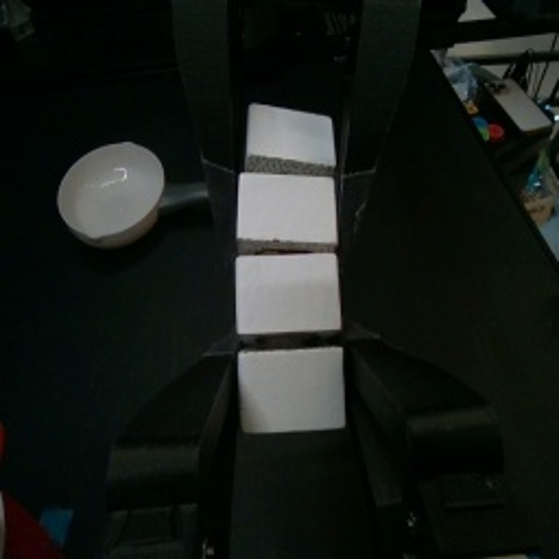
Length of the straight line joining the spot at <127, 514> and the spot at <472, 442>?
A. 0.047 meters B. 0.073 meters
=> B.
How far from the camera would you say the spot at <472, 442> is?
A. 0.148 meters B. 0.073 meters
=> B.
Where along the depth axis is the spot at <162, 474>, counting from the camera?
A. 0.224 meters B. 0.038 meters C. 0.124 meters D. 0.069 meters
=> D.
